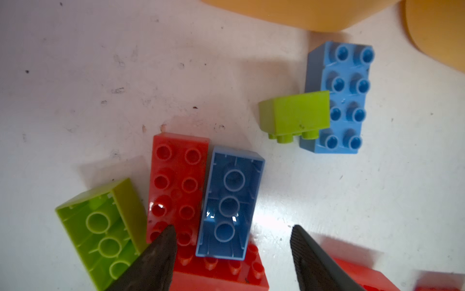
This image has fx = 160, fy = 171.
**A graduated filter darkens the photo progressively toward its bottom edge. Which of the lime green brick near 293,115 or the studs-up blue brick near 338,66 gets darkened more? Format: JSON**
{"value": "the lime green brick"}

**In OpenGL-style texture coordinates with v = 0 at the bottom of the image, which has the smaller v, the studs-up blue brick near 338,66 or the lime green brick near 293,115? Format: JSON**
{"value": "the lime green brick"}

**If the two vertical halves of the frame changed places, would the studs-up blue brick near 338,66 be found to the right of the centre line? Format: JSON**
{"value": "no"}

